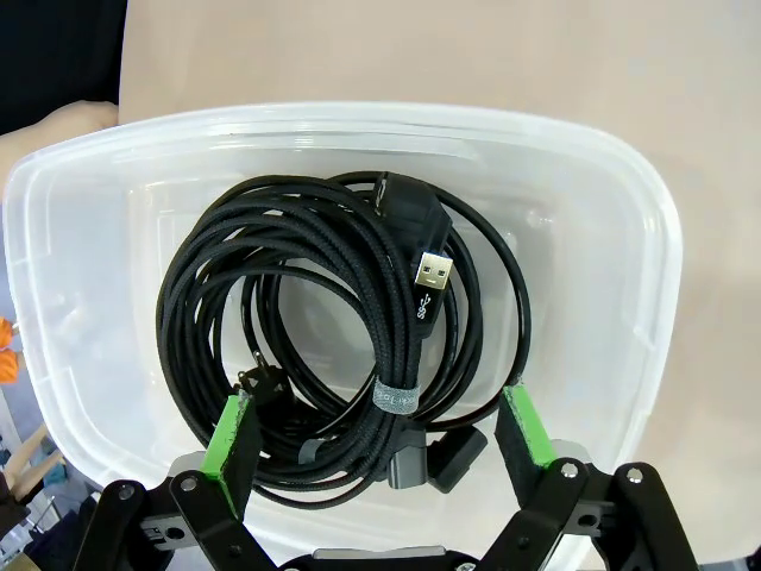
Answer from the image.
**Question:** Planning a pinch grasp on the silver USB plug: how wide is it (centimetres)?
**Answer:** 1.4cm.

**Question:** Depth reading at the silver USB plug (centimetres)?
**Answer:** 18.4cm.

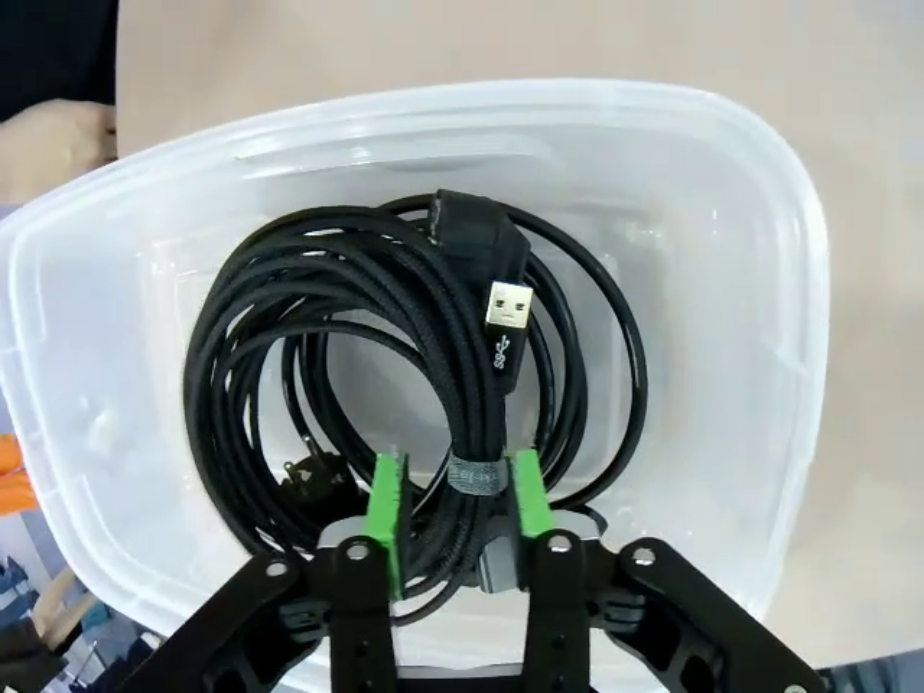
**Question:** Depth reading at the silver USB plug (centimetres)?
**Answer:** 17.5cm.

